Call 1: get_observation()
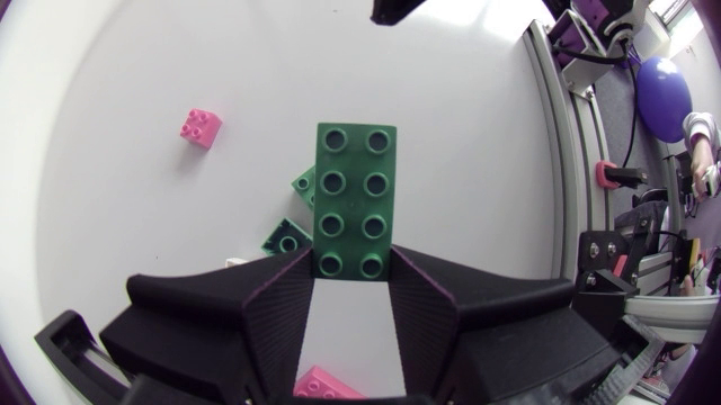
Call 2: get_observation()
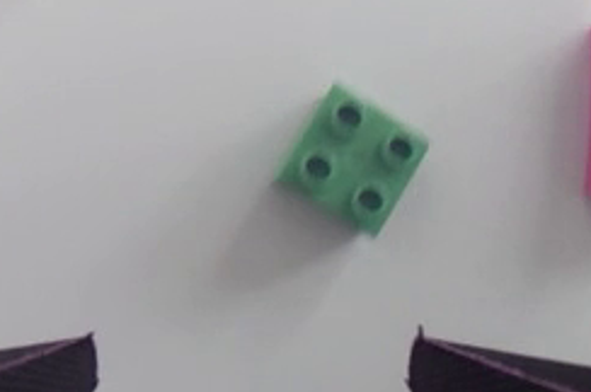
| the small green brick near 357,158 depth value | 143 mm. |
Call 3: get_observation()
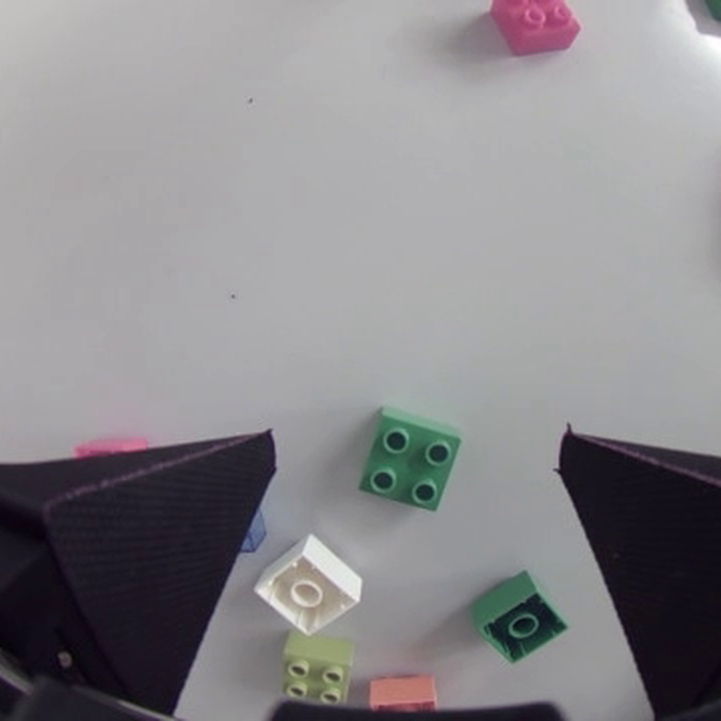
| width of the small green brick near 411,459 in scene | 30 mm. |
